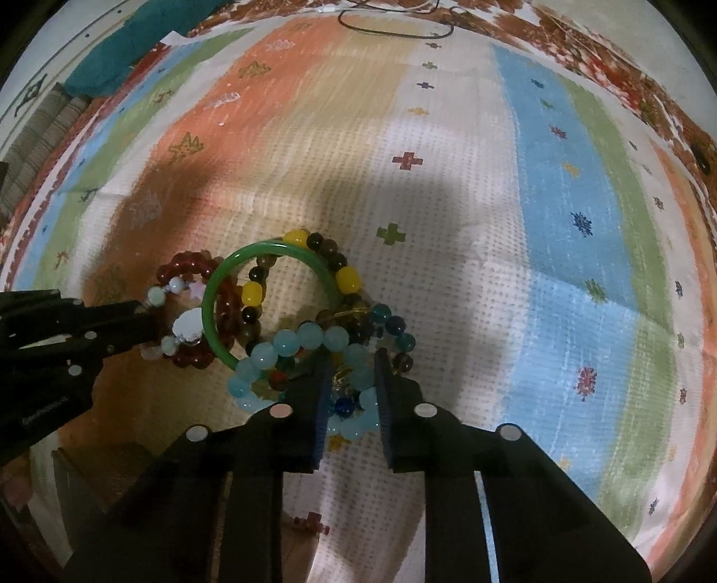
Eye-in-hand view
Q: camera to pixel (368,250) distance pls
Use cm. No need to be exact. Format: JSON
A: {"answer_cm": 15}
Q: What's the 3D distance pixel (280,316) to pixel (268,150)? Use cm. No need to be exact. Format: JSON
A: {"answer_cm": 12}
Q: distance camera pixel (268,150)
Use cm. No need to be exact. Format: JSON
A: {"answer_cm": 18}
Q: Which is further into the scene, pixel (280,316) or pixel (317,375)? Format: JSON
A: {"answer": "pixel (280,316)"}
Q: Which is more close to camera, pixel (361,102) or pixel (161,209)? Format: JSON
A: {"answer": "pixel (161,209)"}
